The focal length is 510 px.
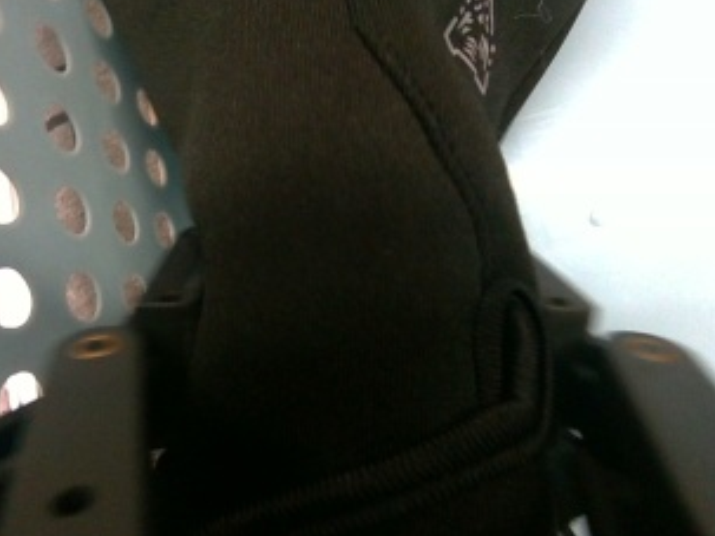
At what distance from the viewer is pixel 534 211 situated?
0.125 metres

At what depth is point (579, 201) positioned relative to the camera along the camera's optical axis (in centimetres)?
12.4

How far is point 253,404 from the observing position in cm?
6.8

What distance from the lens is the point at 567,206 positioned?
0.124 m

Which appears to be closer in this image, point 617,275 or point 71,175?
point 71,175

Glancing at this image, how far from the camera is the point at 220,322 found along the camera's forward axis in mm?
70

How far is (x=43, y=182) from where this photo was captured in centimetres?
8.0

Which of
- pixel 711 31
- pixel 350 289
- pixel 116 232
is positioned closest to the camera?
pixel 350 289

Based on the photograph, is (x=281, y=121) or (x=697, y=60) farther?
(x=697, y=60)

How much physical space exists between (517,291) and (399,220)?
21 millimetres

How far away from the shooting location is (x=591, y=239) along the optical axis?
12.3 centimetres

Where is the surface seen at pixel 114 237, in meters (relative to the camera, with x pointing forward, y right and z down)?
(0.096, -0.047, -0.006)

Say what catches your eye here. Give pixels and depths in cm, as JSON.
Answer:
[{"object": "black glove", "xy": [340, 227], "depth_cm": 6.8}]

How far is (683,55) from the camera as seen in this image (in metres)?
0.122

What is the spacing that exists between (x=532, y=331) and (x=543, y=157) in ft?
0.212

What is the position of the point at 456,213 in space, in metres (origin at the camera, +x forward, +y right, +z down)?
(0.072, 0.013, -0.007)

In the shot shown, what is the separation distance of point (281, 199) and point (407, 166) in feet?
0.057

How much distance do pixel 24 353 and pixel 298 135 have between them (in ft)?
0.159
